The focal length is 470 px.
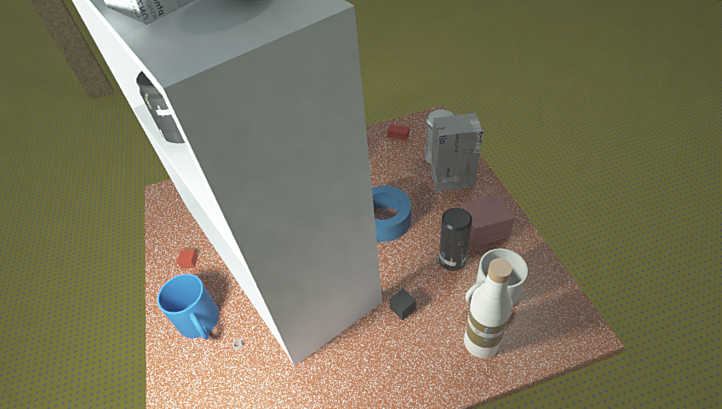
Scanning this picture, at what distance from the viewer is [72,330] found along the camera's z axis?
1689 mm

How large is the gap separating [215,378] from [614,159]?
1.888 m

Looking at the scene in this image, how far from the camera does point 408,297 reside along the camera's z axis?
0.838 metres

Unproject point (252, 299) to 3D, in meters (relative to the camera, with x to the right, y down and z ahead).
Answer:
(-0.206, 0.180, 0.882)

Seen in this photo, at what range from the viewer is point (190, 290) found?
0.876 meters

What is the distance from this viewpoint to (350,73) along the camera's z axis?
495 mm

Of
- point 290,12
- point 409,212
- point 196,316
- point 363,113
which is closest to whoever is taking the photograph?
point 290,12

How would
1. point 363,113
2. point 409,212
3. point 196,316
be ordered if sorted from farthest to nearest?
point 409,212, point 196,316, point 363,113

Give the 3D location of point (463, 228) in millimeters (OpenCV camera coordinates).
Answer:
(178, 42, 808)

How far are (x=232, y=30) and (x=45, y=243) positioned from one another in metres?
1.993

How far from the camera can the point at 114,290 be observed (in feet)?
5.872

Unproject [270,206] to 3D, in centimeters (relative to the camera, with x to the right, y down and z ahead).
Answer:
(-10.5, 0.2, 53.8)

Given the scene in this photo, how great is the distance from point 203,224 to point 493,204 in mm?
615

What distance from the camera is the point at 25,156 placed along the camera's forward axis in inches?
93.68

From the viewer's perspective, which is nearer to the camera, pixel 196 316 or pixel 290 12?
pixel 290 12

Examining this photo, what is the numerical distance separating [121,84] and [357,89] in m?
0.516

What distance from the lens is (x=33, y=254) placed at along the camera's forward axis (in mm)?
1942

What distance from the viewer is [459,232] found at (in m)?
0.810

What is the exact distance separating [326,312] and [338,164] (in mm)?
301

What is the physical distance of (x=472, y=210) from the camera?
0.922 metres

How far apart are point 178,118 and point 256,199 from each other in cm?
14.0

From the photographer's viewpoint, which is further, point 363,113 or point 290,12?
point 363,113

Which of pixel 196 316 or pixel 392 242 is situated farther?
pixel 392 242
